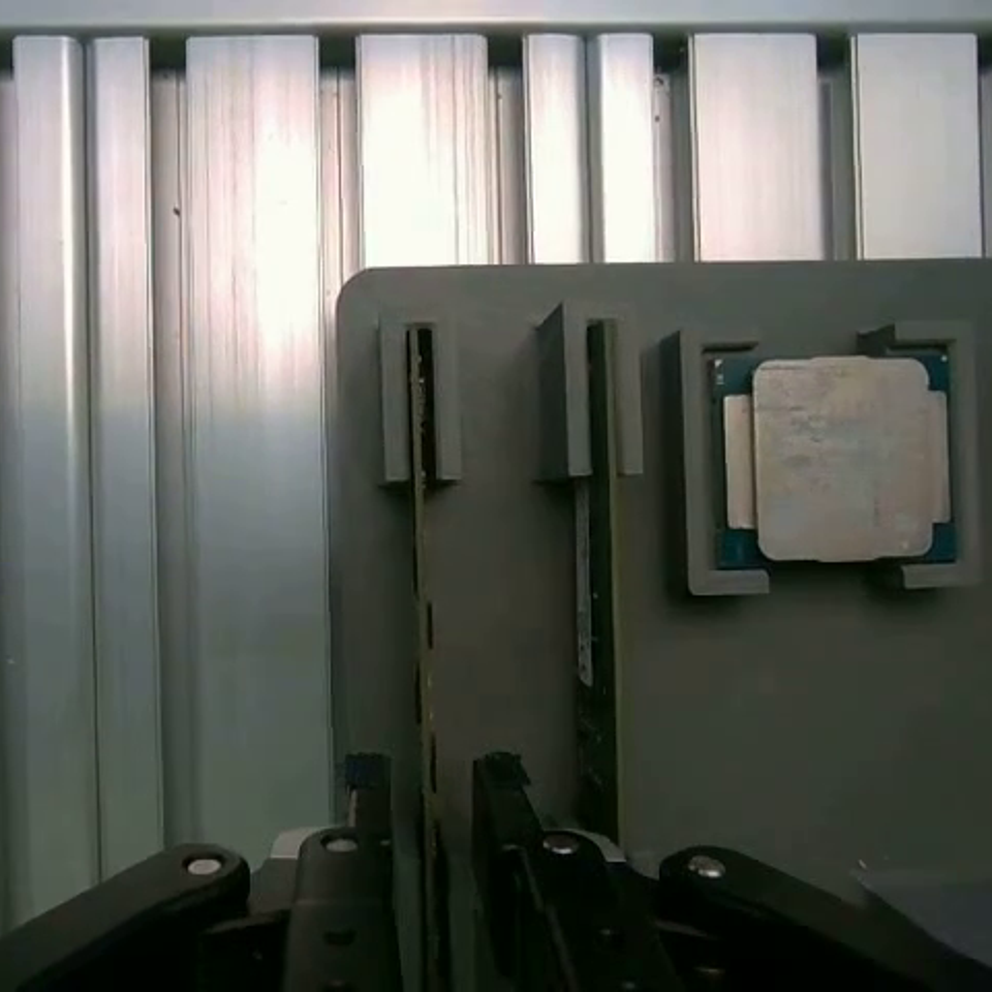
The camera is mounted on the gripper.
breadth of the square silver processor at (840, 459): 4.1cm.
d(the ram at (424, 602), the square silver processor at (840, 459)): 9.3cm.
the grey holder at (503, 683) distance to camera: 18.2cm.
